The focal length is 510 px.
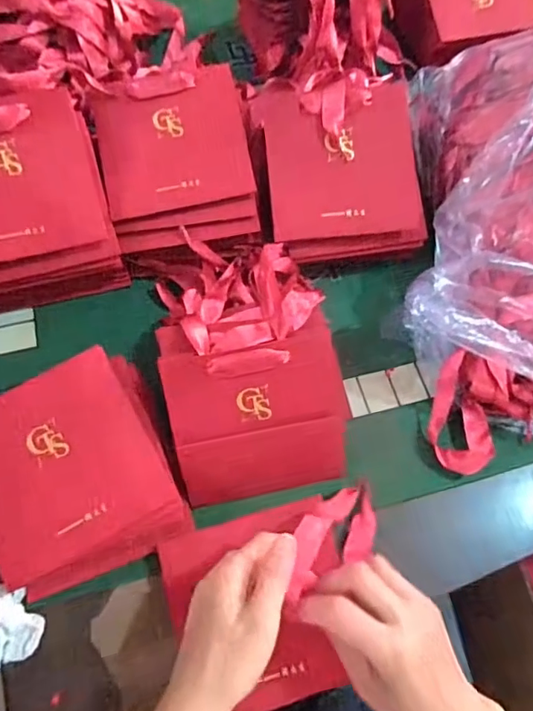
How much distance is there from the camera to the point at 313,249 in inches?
19.42

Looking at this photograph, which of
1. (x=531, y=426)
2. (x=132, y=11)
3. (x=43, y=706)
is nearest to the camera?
(x=43, y=706)

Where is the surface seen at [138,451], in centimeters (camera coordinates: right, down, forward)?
(-10.2, 7.7, 40.6)

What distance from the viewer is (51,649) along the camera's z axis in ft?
1.315

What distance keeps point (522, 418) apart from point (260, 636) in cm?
31.1

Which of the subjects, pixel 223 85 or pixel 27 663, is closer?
pixel 27 663

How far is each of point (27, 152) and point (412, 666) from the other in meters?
0.499

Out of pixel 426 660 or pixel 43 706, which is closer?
pixel 426 660

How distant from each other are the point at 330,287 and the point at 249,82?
29.6 cm

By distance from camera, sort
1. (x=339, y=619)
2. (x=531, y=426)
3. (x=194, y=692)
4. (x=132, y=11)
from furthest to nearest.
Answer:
(x=132, y=11)
(x=531, y=426)
(x=339, y=619)
(x=194, y=692)

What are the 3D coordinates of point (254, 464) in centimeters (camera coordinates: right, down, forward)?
(-1.0, 9.3, 43.1)

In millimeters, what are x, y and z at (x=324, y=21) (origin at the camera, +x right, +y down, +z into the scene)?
(63, -364, 549)

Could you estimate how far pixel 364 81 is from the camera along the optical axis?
490 millimetres

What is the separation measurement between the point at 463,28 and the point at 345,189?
313 millimetres

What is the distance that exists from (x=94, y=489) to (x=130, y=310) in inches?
7.64

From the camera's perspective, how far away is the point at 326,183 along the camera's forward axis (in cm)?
48.6

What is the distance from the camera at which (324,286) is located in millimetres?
538

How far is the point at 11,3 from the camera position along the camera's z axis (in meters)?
0.553

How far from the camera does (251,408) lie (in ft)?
1.374

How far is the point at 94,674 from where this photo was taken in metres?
0.397

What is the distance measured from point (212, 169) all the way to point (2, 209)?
0.625 feet

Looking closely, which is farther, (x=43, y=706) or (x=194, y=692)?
(x=43, y=706)

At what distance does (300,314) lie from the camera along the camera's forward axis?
0.419 meters
